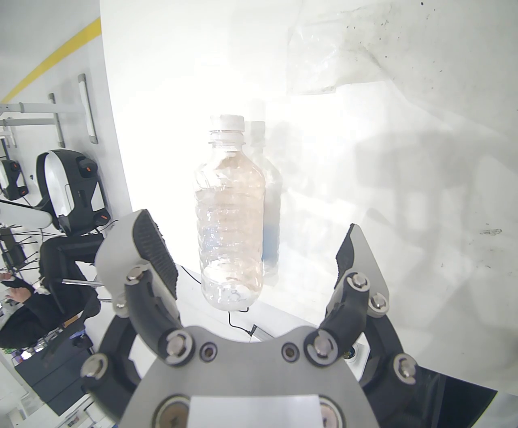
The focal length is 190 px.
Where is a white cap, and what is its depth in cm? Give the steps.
Position in the image: (223, 122)
Endpoints: (211, 122), (244, 123)
Apparent span = sqrt((244 - 211)^2 + (123 - 122)^2) = 33 px
True span ≈ 2.6 cm
Depth = focal length * true span / apparent span = 190 * 2.6 / 33 = 15.0 cm
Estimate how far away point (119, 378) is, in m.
0.061
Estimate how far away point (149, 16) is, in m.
0.195
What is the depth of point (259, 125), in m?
0.177
